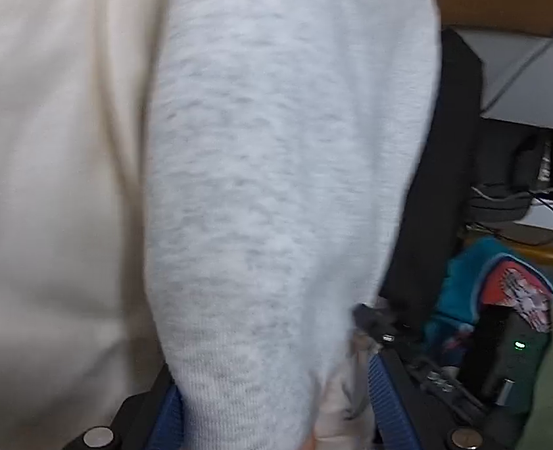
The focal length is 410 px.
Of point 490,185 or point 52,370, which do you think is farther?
point 490,185

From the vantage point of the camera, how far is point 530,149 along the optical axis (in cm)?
78.6

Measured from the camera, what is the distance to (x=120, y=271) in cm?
11.8

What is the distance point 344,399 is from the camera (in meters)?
0.368

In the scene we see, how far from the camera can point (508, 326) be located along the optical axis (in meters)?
0.290

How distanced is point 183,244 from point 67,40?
0.067 metres

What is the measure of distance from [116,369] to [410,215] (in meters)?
0.335

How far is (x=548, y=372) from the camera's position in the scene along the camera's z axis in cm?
45.0

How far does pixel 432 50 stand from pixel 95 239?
31.1cm

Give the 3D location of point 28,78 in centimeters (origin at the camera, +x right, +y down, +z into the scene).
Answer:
(-6.3, -3.8, 8.5)

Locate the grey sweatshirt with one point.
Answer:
[284,145]

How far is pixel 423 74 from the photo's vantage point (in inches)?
11.93

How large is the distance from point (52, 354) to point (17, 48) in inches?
3.26

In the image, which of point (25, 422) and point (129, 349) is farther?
point (129, 349)

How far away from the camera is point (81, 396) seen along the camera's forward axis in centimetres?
10.8

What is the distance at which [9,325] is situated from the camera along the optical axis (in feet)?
0.282

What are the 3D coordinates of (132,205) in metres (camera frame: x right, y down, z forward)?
(-0.045, -0.006, 0.121)

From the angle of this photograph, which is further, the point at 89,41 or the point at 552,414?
the point at 552,414
